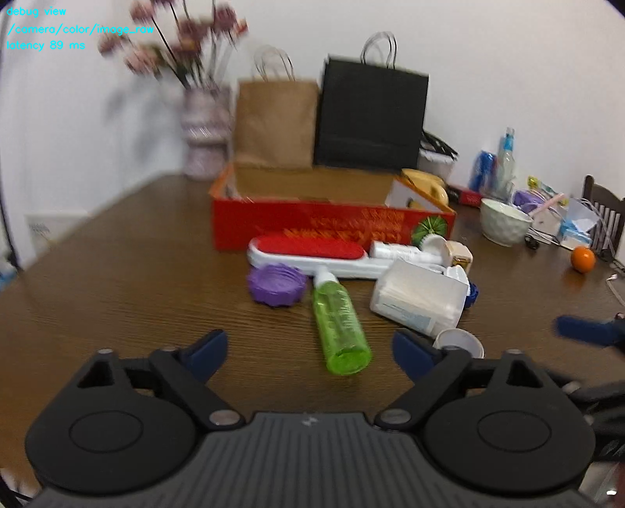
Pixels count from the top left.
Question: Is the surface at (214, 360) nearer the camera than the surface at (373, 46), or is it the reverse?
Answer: The surface at (214, 360).

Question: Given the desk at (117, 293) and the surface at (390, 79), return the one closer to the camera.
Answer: The desk at (117, 293).

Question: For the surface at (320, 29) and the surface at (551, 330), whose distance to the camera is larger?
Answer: The surface at (320, 29).

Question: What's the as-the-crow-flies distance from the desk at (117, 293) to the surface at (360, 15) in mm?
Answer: About 825 mm.

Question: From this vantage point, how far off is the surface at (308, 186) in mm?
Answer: About 546 mm.

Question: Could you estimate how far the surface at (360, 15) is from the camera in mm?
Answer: About 564 mm.

